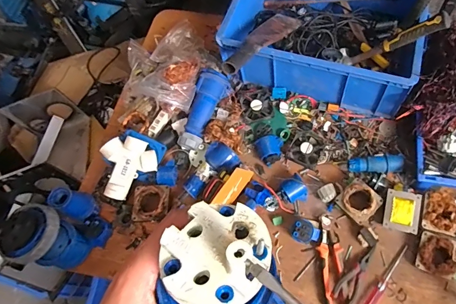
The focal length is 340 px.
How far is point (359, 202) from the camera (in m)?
0.771
